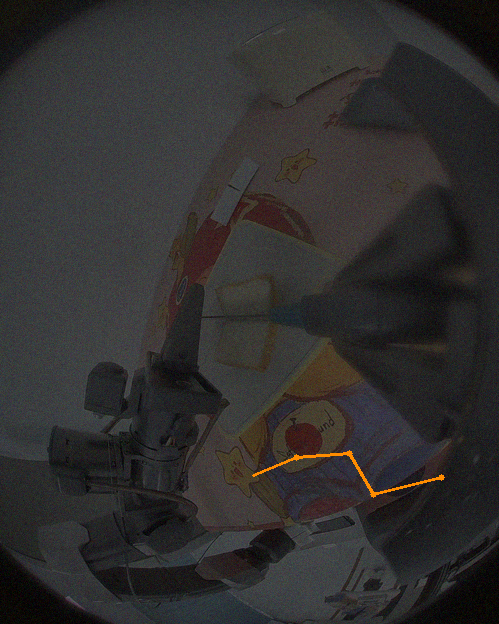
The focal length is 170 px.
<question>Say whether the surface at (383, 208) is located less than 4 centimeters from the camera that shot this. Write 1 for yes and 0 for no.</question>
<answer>0</answer>
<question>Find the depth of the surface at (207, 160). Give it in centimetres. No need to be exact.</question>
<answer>34 centimeters</answer>
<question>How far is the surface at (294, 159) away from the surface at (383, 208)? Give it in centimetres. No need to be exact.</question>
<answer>15 centimeters</answer>
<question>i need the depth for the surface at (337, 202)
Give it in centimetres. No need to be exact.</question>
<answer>14 centimeters</answer>
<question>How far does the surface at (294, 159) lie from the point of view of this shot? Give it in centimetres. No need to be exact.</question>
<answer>18 centimeters</answer>
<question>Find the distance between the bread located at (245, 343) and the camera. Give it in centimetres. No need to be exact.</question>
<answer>18 centimeters</answer>
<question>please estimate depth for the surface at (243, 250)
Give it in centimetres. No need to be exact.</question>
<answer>22 centimeters</answer>
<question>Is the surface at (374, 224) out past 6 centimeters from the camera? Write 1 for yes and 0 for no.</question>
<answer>1</answer>
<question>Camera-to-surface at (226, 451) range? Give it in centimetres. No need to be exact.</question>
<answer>20 centimeters</answer>
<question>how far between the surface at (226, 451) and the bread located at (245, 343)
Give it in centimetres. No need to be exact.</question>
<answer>17 centimeters</answer>
